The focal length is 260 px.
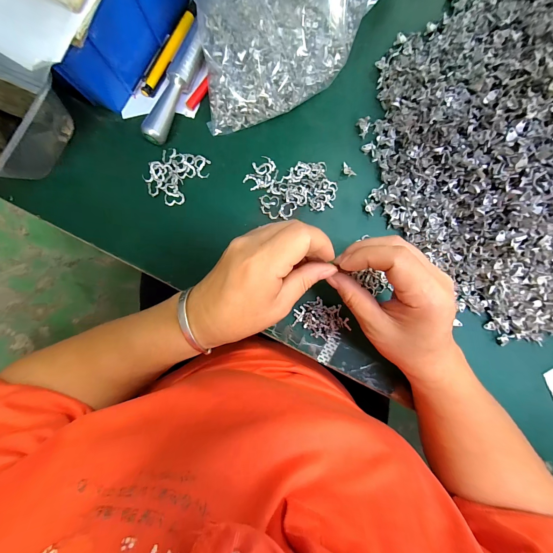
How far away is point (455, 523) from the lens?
168 millimetres

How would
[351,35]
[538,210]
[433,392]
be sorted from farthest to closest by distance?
[351,35] → [538,210] → [433,392]

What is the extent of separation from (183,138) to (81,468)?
272 mm

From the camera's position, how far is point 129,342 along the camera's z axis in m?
0.194

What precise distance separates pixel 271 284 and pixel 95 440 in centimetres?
13.9

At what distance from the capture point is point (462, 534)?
6.33 inches

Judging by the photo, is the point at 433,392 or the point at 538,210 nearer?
the point at 433,392

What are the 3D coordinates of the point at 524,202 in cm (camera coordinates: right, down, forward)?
(21.6, -6.4, 22.6)

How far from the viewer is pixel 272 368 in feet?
0.880

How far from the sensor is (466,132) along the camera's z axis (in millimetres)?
230

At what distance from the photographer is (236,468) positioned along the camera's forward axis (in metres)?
0.150

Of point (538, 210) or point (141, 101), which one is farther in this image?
point (141, 101)

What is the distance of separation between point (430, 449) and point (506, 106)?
1.023 ft

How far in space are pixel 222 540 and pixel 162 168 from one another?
0.280 m

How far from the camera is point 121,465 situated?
0.139 m

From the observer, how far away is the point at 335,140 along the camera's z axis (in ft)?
0.890

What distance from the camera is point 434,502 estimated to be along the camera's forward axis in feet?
0.589

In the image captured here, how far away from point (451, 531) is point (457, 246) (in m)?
0.225

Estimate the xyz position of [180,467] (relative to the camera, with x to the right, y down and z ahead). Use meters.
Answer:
(-0.052, 0.104, 0.141)

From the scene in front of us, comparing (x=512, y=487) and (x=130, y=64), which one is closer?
(x=512, y=487)

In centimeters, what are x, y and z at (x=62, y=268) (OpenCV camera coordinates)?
(-78.7, -2.9, 95.4)

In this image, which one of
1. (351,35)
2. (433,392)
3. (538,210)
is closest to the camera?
(433,392)
